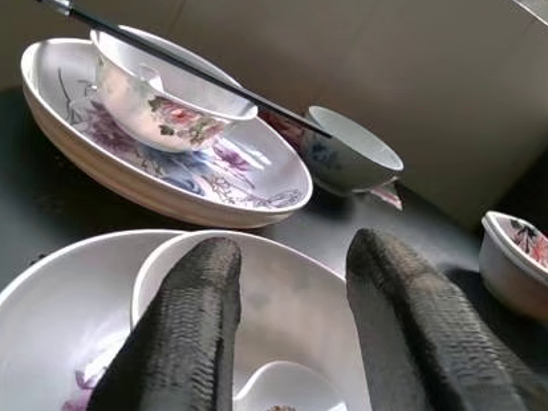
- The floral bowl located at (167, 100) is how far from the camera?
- Looks like 34.0 cm.
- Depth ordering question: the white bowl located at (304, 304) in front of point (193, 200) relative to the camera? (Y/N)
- Y.
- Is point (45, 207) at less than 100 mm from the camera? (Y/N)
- N.
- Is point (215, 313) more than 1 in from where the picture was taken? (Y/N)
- Y.
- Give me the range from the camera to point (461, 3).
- Roughly 64.6 cm.
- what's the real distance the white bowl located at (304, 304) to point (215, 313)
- They're about 18.3 cm apart.
